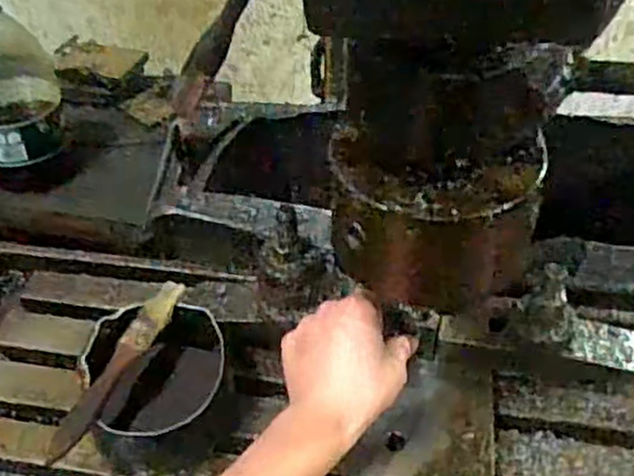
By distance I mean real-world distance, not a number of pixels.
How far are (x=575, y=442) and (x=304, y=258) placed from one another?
0.225m

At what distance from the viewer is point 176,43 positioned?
1779 millimetres

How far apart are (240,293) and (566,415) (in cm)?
25.5

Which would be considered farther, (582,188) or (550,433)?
(582,188)

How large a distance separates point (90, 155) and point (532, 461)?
3.987ft

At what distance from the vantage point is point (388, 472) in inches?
18.99

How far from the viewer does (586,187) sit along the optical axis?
0.775 meters

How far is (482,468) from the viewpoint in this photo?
48.9 centimetres

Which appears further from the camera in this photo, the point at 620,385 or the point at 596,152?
the point at 596,152

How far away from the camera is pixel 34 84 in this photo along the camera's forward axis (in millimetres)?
1358

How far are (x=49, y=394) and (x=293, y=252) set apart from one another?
23.7 centimetres

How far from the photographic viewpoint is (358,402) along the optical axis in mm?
450

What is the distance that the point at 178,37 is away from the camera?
1.768 m

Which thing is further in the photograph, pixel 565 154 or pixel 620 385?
pixel 565 154

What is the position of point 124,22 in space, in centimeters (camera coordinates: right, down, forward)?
(-45.8, -51.1, 175.0)

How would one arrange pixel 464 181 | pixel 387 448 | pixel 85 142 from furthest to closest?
pixel 85 142 → pixel 387 448 → pixel 464 181

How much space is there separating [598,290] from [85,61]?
1.377m

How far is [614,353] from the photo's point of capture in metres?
0.521

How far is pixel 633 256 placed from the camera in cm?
61.0

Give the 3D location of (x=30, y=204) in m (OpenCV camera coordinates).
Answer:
(-0.571, -0.067, 1.458)

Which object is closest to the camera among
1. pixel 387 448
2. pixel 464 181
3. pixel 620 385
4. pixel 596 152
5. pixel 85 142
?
pixel 464 181

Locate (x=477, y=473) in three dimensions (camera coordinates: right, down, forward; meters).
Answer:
(0.103, 0.152, 0.485)

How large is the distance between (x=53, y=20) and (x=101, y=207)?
59.8 cm
